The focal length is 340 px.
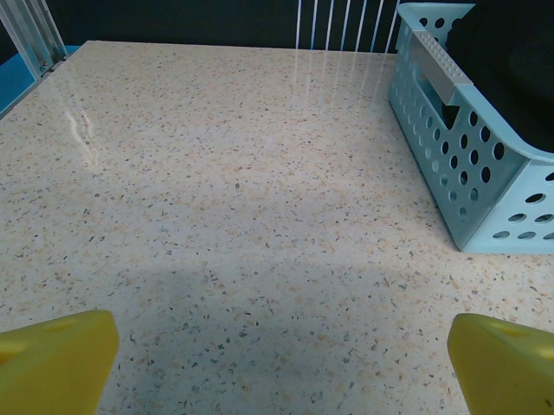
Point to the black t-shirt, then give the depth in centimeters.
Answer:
(511, 69), 19.3 centimeters

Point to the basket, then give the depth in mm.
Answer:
[467,164], 190 mm

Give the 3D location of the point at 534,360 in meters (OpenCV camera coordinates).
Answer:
(0.050, 0.030, 0.065)

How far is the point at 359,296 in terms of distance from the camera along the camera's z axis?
0.188 m

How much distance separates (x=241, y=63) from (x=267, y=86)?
0.193ft

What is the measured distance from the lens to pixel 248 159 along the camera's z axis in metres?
0.266

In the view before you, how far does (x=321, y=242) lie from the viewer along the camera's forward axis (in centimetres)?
21.3

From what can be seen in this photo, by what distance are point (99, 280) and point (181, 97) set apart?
20.2cm

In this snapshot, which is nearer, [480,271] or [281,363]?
[281,363]

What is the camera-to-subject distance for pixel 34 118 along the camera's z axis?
0.299 m

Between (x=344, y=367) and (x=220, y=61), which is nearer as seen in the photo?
(x=344, y=367)

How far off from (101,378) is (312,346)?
106mm

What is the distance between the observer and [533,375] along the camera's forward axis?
0.209 feet

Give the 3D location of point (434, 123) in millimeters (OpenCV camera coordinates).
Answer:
(109, -58, 232)

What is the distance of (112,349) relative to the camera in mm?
93

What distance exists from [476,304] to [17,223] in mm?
286

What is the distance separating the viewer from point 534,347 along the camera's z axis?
7.0 cm

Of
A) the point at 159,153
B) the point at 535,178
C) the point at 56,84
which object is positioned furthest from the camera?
the point at 56,84

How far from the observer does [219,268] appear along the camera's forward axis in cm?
19.8
